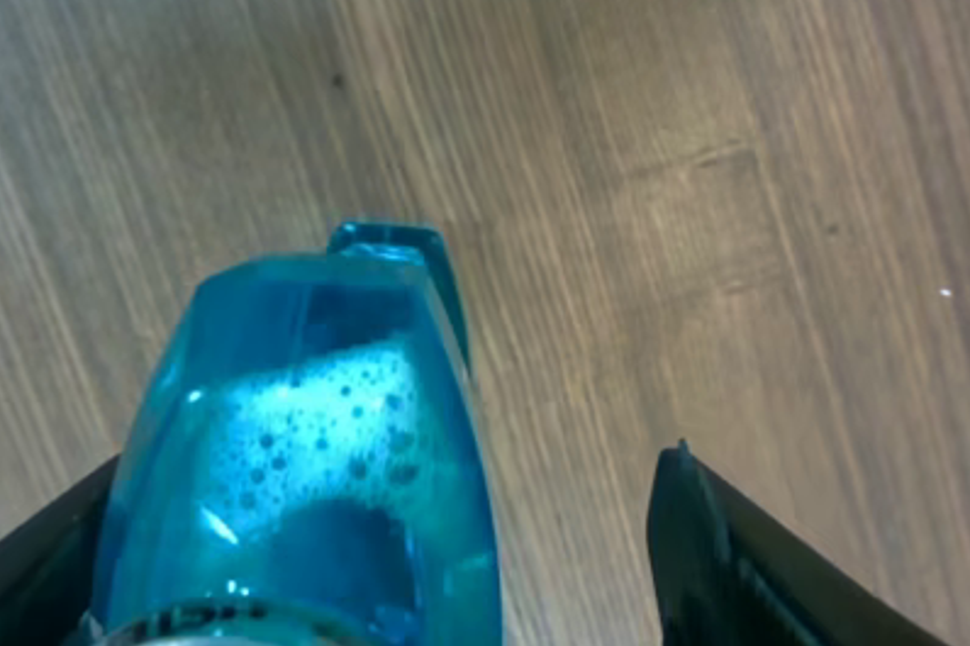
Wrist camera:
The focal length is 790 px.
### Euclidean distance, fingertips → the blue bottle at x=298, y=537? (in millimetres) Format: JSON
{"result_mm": 24}

